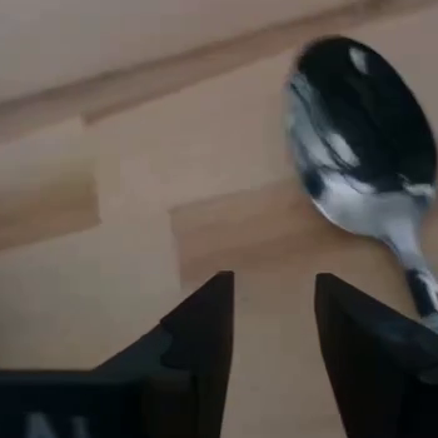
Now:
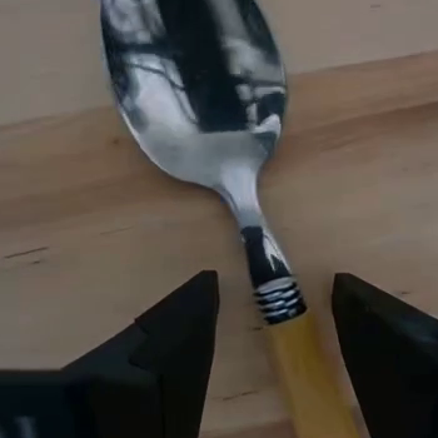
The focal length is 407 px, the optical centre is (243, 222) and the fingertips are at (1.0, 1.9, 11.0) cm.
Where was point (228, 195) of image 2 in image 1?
[391, 243]
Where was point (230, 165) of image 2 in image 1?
[393, 220]
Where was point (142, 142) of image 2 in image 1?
[319, 205]
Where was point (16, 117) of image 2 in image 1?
[224, 190]
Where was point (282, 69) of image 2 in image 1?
[433, 137]
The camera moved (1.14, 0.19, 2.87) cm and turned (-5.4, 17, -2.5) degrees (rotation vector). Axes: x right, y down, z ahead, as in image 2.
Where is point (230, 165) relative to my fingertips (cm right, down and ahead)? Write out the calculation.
Same point in image 1: (393, 220)
Lens distortion: small
With the camera's turn undone = (393, 220) rotated by (5.4, -17, 2.5) degrees = (267, 186)
Parallax in x = 267 − 230 = 37 px
Pixels from centre = 267 − 243 = 24 px
Depth = (focal length × move right − pixels from centre × move ahead) ÷ parallax = (407 × 1.14 − 24 × 2.87) ÷ 37 = (463.98 − 68.88) ÷ 37 = 395.1 ÷ 37 = 10.7 cm
Right of the camera = (x − centre x) × depth ÷ focal length = (230 − 243) × 10.7 ÷ 407 = -0.3 cm
Down from the camera = (y − centre y) × depth ÷ focal length = (165 − 222) × 10.7 ÷ 407 = -1.5 cm
Offset = (right, down, depth) − fingertips = (-0.3, -1.5, 10.7) − (1.0, 1.9, 11.0) = (-1.3, -3.4, -0.3) cm
Would the fingertips close on that exact spot? no
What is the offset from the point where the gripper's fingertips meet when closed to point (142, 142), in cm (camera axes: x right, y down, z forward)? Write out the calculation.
Same point in image 1: (319, 205)
Lens distortion: small
With the camera's turn undone = (319, 205) rotated by (5.4, -17, 2.5) degrees = (199, 167)
Parallax in x = 199 − 142 = 57 px
Pixels from centre = 199 − 243 = -44 px
Depth = (focal length × move right − pixels from centre × move ahead) ÷ parallax = (407 × 1.14 − (-44) × 2.87) ÷ 57 = (463.98 − (-126.28)) ÷ 57 = 590.26 ÷ 57 = 10.4 cm
Right of the camera = (x − centre x) × depth ÷ focal length = (142 − 243) × 10.4 ÷ 407 = -2.6 cm
Down from the camera = (y − centre y) × depth ÷ focal length = (142 − 222) × 10.4 ÷ 407 = -2.0 cm
Offset = (right, down, depth) − fingertips = (-2.6, -2.0, 10.4) − (1.0, 1.9, 11.0) = (-3.6, -3.9, -0.6) cm
Would the fingertips close on that exact spot? no
